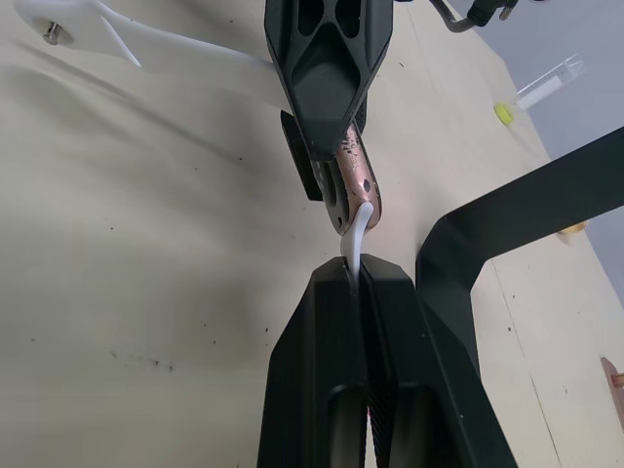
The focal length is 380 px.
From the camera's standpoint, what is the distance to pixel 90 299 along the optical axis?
0.357 feet

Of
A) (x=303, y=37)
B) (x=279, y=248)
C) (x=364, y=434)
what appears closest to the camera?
(x=364, y=434)

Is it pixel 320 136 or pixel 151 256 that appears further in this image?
pixel 151 256

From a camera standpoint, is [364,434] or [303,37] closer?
[364,434]

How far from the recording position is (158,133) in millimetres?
150

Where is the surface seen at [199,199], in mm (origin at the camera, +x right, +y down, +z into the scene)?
(-43, -11, 148)

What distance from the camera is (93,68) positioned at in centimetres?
14.4

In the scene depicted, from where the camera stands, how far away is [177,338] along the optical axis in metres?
0.12

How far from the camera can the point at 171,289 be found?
125 millimetres

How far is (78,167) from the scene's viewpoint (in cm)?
12.4

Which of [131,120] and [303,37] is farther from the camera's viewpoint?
[131,120]

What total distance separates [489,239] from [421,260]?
0.158ft

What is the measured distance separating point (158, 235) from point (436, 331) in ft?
0.32

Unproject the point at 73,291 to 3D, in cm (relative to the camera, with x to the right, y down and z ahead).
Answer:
(-6.6, 1.7, 10.7)

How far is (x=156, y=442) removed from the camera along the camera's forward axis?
103mm

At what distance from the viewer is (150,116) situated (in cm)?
15.2

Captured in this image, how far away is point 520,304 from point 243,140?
0.26 m

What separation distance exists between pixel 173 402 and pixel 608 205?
23.0 cm

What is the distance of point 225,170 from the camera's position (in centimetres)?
16.4

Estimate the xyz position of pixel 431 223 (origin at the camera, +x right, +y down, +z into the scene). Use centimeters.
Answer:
(8.6, -0.4, 27.2)

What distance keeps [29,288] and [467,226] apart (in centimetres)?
22.1

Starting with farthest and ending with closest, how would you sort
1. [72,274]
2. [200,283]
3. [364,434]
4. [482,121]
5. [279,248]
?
[482,121]
[279,248]
[200,283]
[72,274]
[364,434]

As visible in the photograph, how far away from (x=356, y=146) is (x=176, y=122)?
0.10 m
